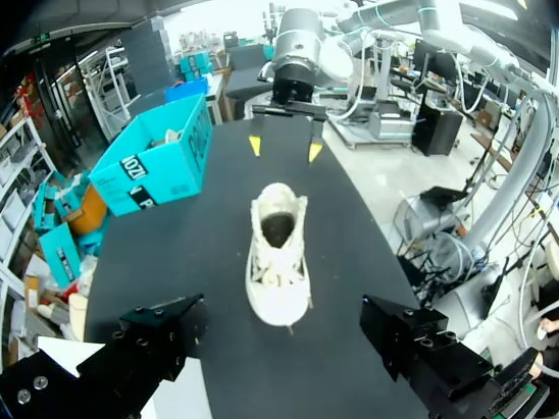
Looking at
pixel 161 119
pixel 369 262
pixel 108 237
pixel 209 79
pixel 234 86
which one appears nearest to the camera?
pixel 369 262

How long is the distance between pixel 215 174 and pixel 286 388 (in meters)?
0.518

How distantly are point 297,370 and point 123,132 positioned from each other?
0.812 metres

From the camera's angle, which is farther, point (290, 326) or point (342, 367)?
point (290, 326)

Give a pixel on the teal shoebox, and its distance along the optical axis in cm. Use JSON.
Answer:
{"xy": [159, 157], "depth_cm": 41.5}

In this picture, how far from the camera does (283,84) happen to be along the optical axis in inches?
12.50

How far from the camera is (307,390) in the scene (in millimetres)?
222

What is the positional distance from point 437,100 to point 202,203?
228.7cm

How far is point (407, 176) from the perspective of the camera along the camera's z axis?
1.624 m

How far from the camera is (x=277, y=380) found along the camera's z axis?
0.776ft

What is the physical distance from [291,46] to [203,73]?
6.085 feet

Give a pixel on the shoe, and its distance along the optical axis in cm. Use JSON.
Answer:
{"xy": [280, 253], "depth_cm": 29.0}

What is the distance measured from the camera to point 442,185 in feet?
5.074

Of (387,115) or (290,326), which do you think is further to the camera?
(387,115)

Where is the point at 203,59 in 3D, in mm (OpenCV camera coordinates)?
(-710, -1421, 1575)

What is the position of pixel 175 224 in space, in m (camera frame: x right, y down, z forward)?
(-0.238, 0.032, 0.456)

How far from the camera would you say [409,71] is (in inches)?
66.39

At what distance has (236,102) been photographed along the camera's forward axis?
1.328 m

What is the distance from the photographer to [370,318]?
89mm
